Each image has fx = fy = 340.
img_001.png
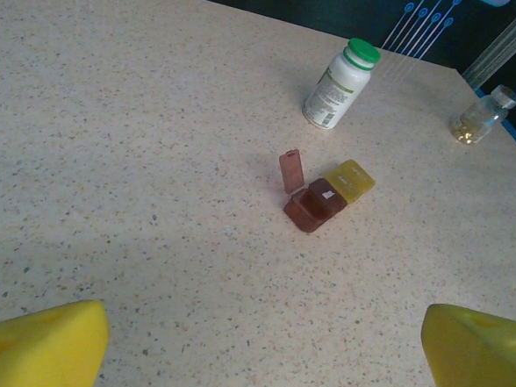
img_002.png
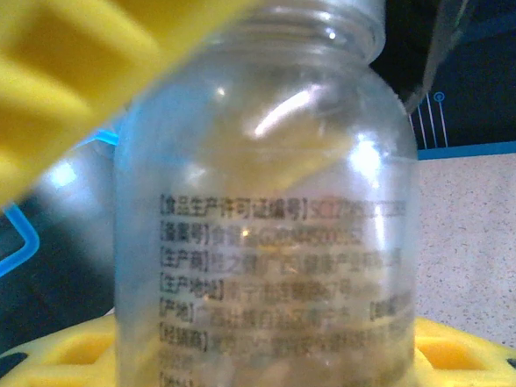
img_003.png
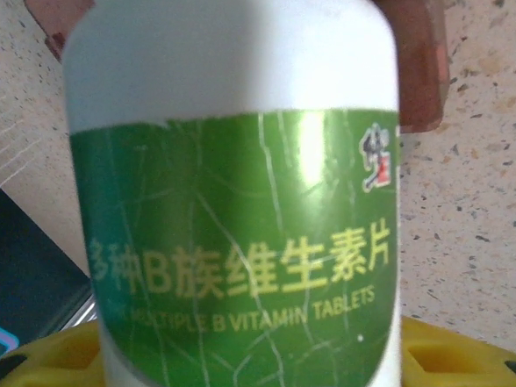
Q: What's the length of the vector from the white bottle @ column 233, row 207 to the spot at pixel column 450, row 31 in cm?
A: 7.0 centimetres
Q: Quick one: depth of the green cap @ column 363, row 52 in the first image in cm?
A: 37.5 centimetres
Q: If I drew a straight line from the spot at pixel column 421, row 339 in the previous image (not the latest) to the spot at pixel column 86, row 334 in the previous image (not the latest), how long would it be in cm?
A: 7.0 centimetres
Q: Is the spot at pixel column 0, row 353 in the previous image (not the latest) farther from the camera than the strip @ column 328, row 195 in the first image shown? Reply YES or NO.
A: YES
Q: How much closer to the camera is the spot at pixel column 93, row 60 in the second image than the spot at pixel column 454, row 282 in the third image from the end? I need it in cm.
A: 33.4 centimetres
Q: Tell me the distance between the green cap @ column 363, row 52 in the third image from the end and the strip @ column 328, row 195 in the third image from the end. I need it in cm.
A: 16.7 centimetres
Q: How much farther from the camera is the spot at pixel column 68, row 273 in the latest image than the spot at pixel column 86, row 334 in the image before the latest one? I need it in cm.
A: 54.0 centimetres
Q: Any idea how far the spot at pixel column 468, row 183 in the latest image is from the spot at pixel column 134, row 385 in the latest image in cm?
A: 10.3 centimetres
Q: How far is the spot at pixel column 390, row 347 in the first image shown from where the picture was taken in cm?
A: 29.3 centimetres
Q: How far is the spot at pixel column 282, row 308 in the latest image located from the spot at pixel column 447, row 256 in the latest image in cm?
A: 11.1 centimetres
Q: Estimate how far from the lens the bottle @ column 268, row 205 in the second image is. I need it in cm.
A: 5.1 centimetres
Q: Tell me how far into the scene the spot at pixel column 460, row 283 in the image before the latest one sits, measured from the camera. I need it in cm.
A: 34.0 centimetres
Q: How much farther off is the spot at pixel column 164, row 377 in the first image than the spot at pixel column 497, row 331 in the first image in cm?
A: 14.7 centimetres
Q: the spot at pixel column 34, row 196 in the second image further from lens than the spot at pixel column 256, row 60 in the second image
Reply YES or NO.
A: YES
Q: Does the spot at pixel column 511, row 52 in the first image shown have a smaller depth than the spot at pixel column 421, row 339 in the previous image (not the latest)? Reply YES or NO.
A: NO
